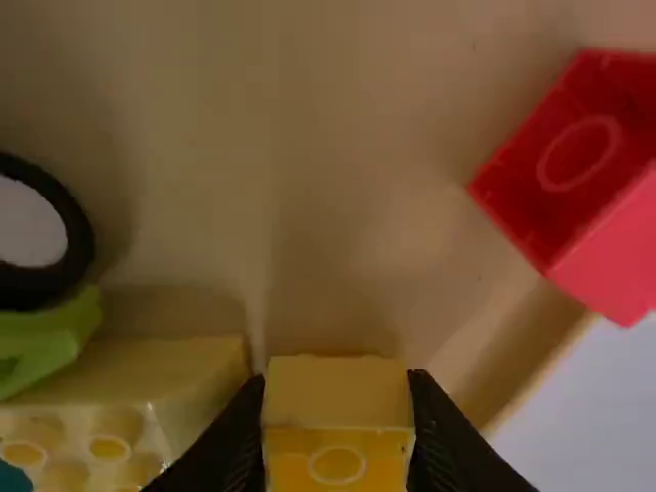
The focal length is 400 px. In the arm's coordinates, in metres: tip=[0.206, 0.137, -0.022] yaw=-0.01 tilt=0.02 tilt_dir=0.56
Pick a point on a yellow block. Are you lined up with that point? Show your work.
Yellow block: at (337, 401)
Going straight down, the gripper lands at: (338, 395)
Gap right in the image ≈ -0.001 m
Gap up in the image ≈ 0.011 m
Image right, in the arm's axes = (cos(yaw), sin(yaw)) = (cos(-0.01), sin(-0.01)) = (1.000, -0.010)
Image up, in the arm's axes = (-sin(yaw), cos(yaw)) = (0.010, 1.000)
Move = gap right × image right + gap up × image up = -0.001 × (1.000, -0.010) + 0.011 × (0.010, 1.000) = (-0.001, 0.011) m
Target = tip + move = (0.206, 0.137) + (-0.001, 0.011) = (0.205, 0.148) m
Length of the move = √((-0.001)² + 0.011²) = 0.011 m
Lined up (within 0.02 m)? 0.011 < 0.02, so yes
